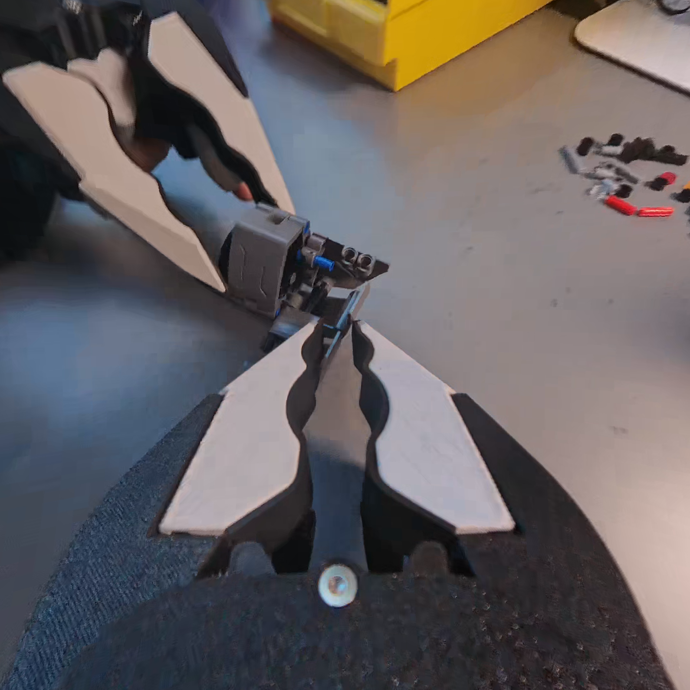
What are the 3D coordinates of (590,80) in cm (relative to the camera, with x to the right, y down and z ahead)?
(18.1, -19.4, 26.8)

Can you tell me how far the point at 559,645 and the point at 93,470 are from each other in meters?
0.191

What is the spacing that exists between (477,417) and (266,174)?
5.58 inches

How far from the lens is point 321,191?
9.43 inches

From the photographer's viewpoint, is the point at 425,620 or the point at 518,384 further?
the point at 518,384

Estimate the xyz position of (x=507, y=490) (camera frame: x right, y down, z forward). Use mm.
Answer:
(32, 29, 69)

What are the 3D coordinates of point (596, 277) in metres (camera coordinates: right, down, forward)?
(0.135, -0.035, 0.190)

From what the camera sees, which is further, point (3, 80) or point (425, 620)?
point (3, 80)

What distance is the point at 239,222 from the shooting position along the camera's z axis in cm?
14.5

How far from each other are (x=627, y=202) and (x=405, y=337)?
0.527ft

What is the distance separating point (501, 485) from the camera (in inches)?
2.74

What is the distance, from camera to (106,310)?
0.208 meters

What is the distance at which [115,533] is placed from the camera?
6.0 centimetres

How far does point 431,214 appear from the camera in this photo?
221 mm

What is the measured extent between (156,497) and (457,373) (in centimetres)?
14.0

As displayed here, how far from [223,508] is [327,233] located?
18.7 centimetres

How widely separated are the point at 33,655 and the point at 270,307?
12.6cm

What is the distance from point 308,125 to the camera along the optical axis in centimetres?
27.4

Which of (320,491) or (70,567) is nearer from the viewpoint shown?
(70,567)

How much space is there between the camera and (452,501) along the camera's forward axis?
67 mm

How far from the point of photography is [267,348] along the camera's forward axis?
0.161 metres
